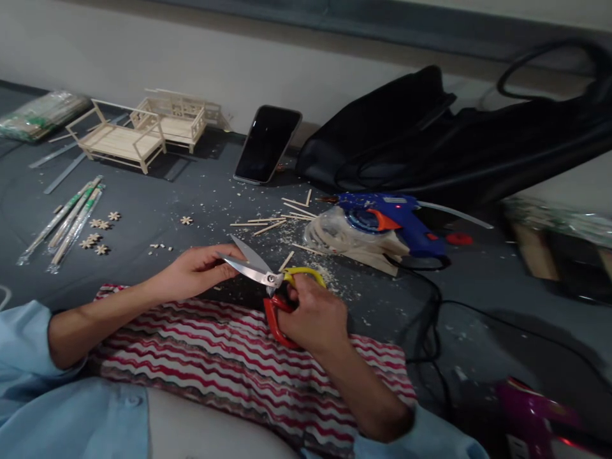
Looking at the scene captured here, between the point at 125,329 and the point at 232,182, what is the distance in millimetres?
372

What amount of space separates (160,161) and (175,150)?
0.05 metres

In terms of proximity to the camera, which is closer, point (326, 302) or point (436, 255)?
point (326, 302)

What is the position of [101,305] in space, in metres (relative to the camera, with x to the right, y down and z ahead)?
(-0.211, 0.114, 0.154)

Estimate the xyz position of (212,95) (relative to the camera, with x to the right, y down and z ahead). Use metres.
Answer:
(-0.241, -0.493, 0.505)

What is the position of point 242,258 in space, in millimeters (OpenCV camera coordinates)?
(-69, 45, 225)

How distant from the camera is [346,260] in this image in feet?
1.34

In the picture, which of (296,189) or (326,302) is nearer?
(326,302)

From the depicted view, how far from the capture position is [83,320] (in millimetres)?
142

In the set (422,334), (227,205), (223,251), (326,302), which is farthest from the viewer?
(422,334)

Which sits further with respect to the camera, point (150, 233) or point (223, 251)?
point (150, 233)

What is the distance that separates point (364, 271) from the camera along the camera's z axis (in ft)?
1.37

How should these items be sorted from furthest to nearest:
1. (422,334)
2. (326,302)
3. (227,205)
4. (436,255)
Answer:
1. (422,334)
2. (227,205)
3. (436,255)
4. (326,302)

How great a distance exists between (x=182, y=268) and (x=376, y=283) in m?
0.33

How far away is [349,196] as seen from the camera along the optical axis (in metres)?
0.29

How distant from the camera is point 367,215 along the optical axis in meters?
0.32

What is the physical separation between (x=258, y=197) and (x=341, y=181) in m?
0.15

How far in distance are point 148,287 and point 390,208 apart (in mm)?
310

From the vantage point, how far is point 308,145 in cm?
44.4

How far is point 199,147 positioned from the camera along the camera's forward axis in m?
0.42

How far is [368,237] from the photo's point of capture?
308 mm

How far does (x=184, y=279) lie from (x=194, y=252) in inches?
1.55

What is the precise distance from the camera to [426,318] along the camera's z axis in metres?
0.42
